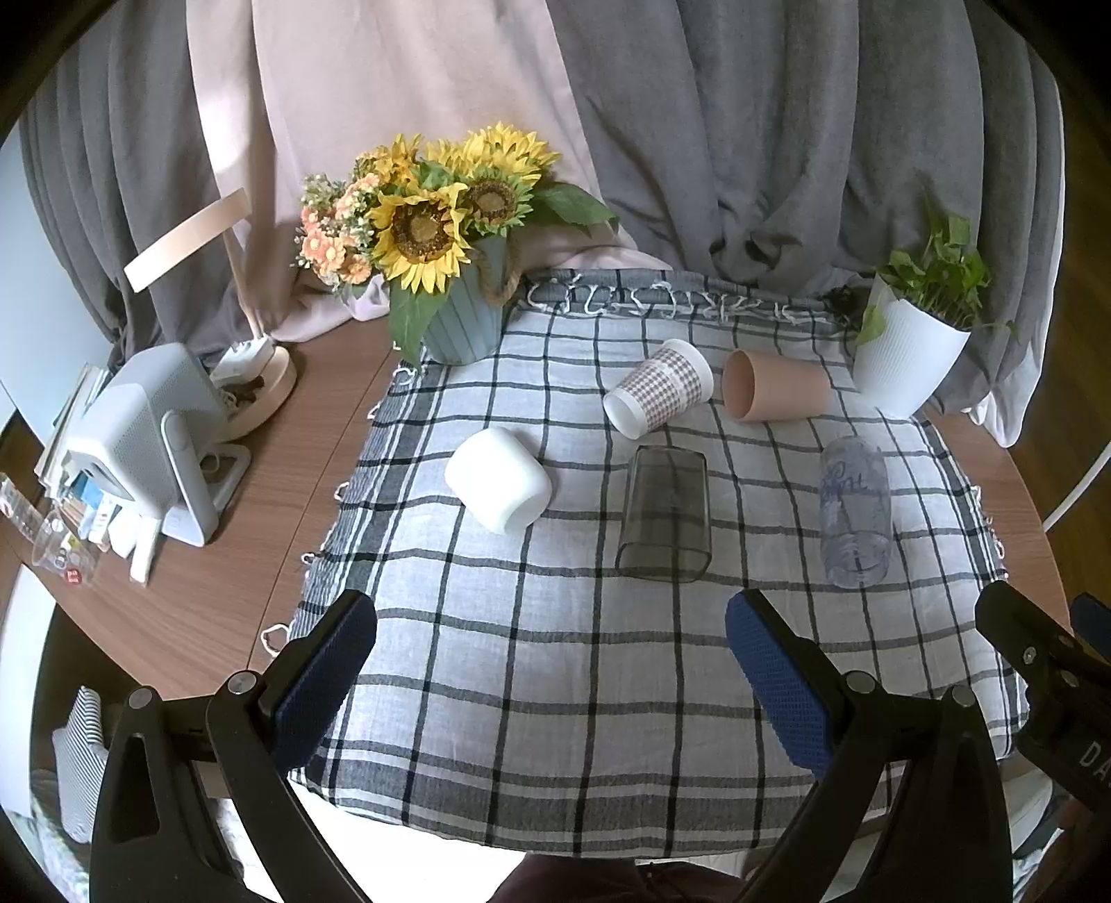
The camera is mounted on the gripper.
Q: If the tan cup at pixel (762, 387) drifted to the right in the image and the white cup at pixel (491, 471) didn't move, would the two get closer horizontally?
A: No.
Q: After rotating the picture a whole turn, is the tan cup at pixel (762, 387) on the right or left of the white cup at pixel (491, 471)?
A: Right.
